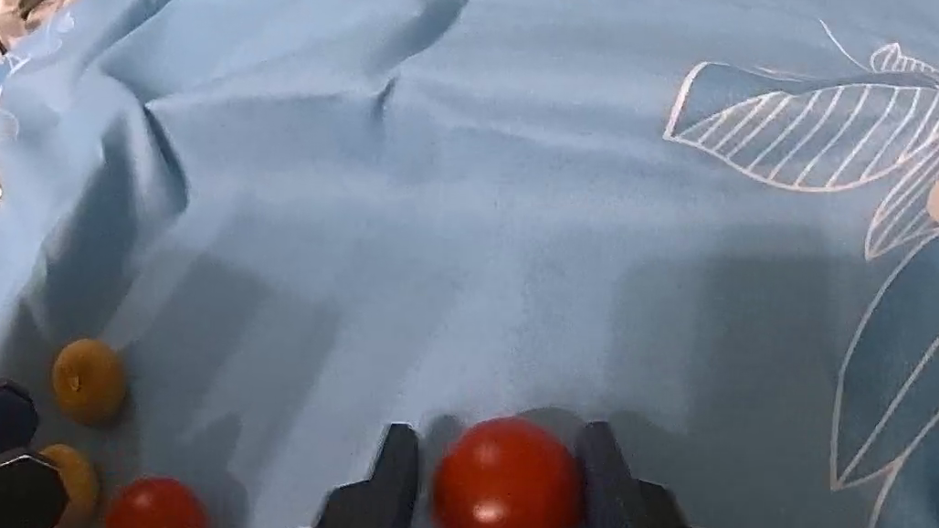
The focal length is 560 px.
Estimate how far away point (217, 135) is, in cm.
17.9
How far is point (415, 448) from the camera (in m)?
0.110
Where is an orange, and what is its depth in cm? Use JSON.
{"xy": [87, 374], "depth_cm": 13.5}
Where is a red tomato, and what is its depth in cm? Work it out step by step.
Location: (508, 486)
Endpoints: (432, 492), (581, 492)
Apparent size = 581 - 432 = 149 px
Physical size ≈ 2.9 cm
Depth = focal length × physical size / apparent size = 560 × 2.9 / 149 = 10.9 cm
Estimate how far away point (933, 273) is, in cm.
10.6
